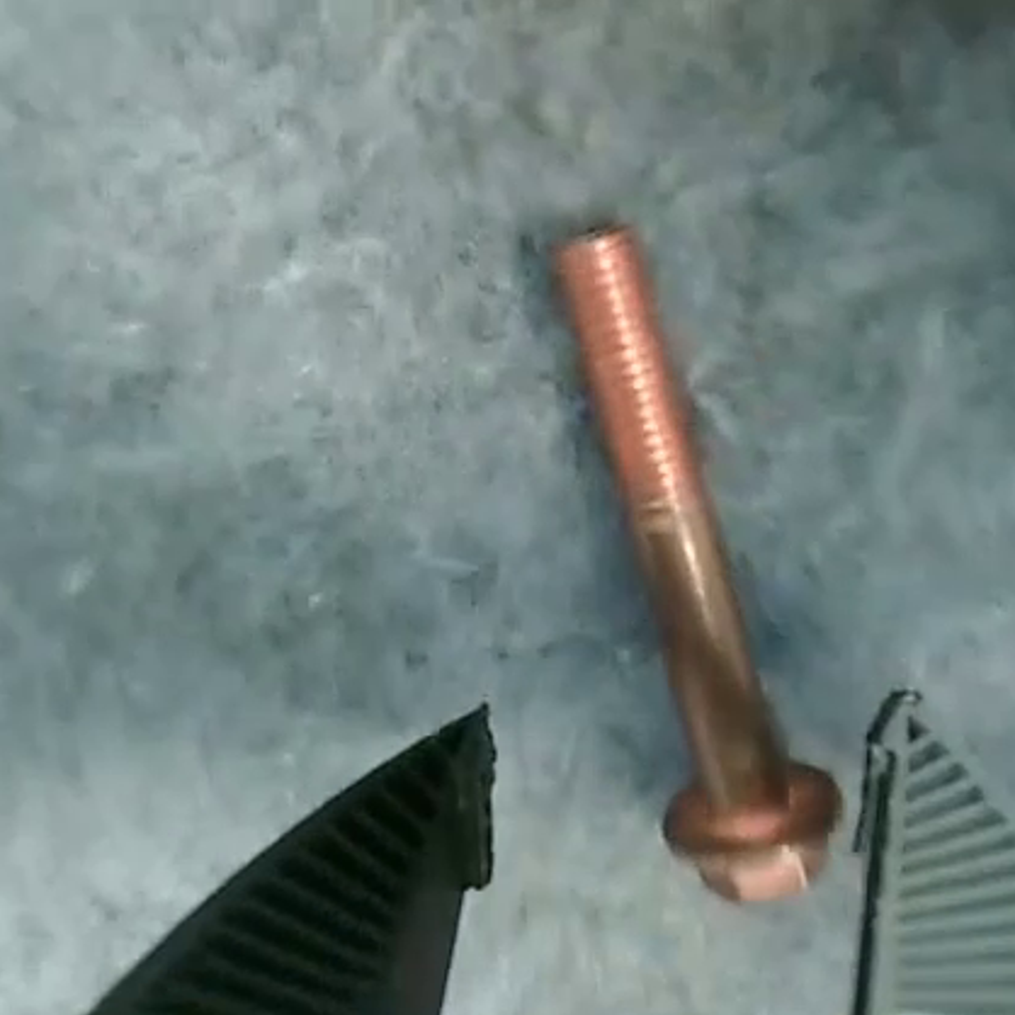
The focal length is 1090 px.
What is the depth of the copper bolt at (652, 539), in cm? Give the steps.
True size: about 7.3 cm
Edge pixels: (554, 270), (782, 895)
Size in pixels = sqrt((782 - 554)^2 + (895 - 270)^2) = 665 px
Distance = focal length * true size / size in pixels = 1090 * 7.3 / 665 = 12.0 cm
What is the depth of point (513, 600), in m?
0.128
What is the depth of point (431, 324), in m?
0.118
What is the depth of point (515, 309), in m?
0.117
